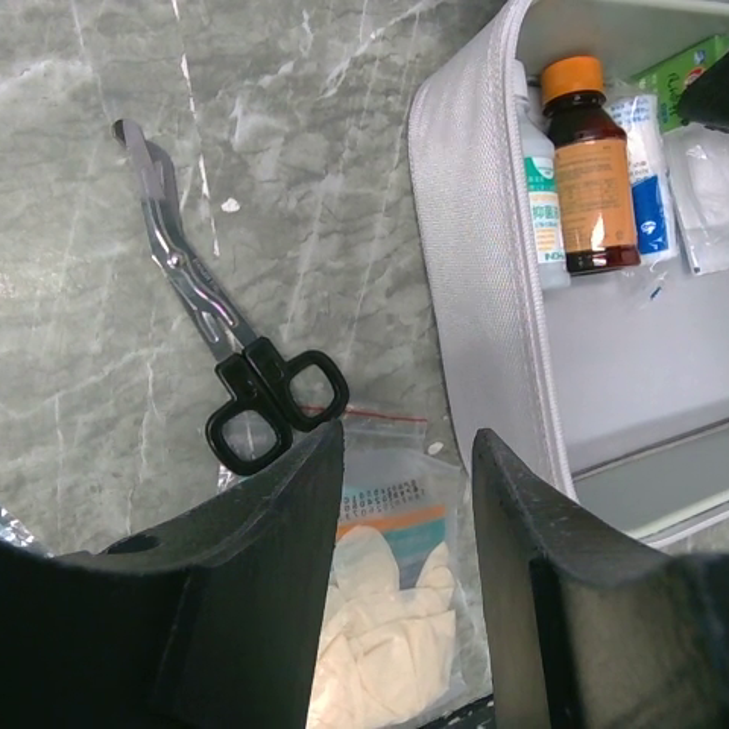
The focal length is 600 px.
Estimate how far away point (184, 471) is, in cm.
24.0
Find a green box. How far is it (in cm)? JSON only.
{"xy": [667, 79], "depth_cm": 29.7}
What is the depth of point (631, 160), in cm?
29.1
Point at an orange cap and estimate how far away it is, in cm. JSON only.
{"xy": [576, 75], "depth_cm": 27.1}
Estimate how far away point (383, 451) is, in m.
0.274
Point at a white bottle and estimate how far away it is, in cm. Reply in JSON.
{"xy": [539, 151], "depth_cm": 25.0}
